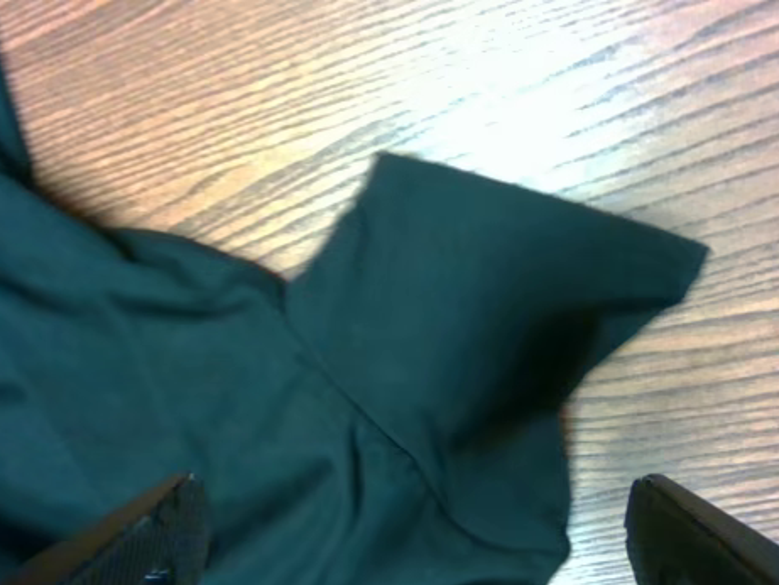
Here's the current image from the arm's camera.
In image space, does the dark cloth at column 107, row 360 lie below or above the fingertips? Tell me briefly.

In the photo, the dark cloth at column 107, row 360 is above the fingertips.

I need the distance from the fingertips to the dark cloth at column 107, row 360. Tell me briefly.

Roughly 27.1cm.

